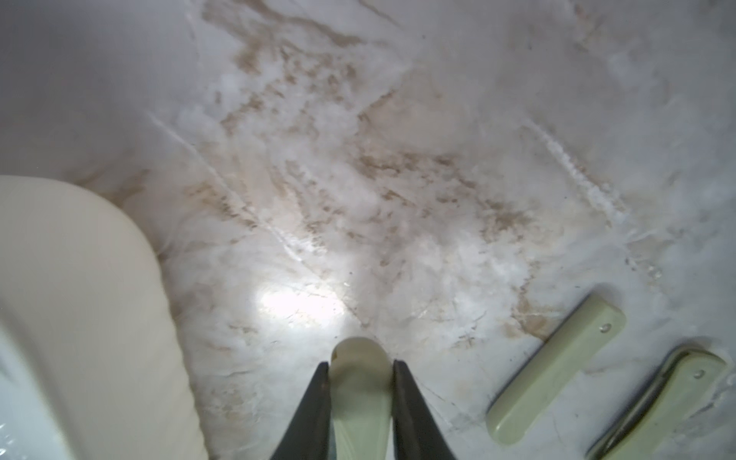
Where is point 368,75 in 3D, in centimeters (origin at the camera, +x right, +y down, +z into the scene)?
(0.2, -5.8, 10.4)

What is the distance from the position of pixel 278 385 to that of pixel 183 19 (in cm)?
17.2

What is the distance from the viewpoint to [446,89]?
0.346 feet

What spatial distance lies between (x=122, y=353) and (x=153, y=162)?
73 millimetres

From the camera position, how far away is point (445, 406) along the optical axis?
162 mm

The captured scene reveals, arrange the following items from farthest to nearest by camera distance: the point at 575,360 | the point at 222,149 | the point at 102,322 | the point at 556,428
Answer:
the point at 556,428, the point at 575,360, the point at 222,149, the point at 102,322

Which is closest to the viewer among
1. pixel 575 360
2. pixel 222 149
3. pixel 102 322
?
pixel 102 322

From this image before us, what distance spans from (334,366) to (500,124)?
11.0cm

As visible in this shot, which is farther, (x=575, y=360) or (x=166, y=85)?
(x=575, y=360)

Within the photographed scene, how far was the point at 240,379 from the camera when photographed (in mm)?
153

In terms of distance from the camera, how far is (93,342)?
0.277 feet

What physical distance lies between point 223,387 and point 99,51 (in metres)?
0.164

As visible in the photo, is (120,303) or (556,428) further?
(556,428)

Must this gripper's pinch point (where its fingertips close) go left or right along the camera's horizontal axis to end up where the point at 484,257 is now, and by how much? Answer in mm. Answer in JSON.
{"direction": "right", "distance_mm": 60}

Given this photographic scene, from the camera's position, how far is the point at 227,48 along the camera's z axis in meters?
0.101

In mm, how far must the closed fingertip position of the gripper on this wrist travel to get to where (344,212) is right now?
64

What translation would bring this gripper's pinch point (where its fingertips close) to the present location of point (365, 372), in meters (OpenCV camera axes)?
(0.000, -0.008, -0.013)

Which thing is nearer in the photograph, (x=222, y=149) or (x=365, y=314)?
(x=222, y=149)

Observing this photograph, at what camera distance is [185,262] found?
129mm

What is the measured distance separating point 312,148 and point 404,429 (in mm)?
99

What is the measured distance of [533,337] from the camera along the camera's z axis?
145mm

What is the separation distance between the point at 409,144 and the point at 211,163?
8.8 cm

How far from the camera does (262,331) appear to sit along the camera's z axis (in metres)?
0.143

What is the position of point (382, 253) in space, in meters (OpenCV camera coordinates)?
(0.010, 0.012, 0.129)

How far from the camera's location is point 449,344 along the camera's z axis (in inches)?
5.75

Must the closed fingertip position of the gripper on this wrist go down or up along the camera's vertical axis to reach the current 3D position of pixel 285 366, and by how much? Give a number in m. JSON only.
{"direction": "down", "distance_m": 0.024}

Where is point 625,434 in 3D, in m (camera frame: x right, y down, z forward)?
(0.163, 0.119, 0.160)
